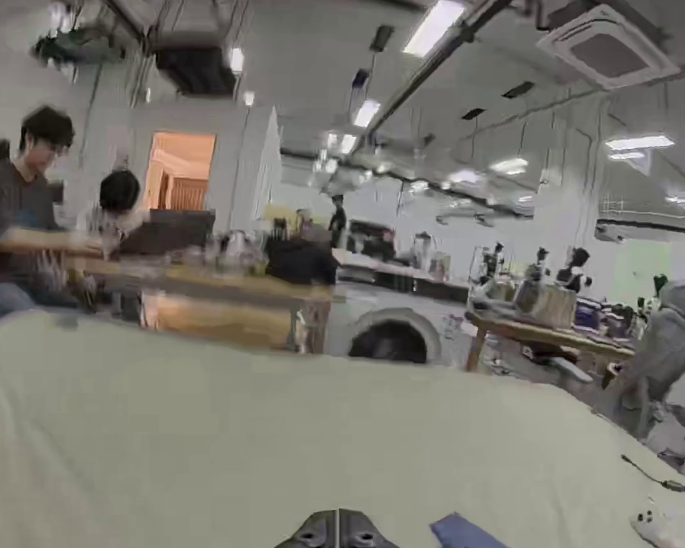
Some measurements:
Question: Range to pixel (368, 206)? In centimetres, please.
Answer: 850 cm.

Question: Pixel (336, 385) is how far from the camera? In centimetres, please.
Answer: 87 cm.

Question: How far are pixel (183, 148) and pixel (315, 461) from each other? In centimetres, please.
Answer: 627 cm.

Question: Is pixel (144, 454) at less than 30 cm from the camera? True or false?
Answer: False.

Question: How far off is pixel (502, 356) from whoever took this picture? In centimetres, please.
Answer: 386 cm.

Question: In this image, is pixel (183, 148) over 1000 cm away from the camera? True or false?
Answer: False.

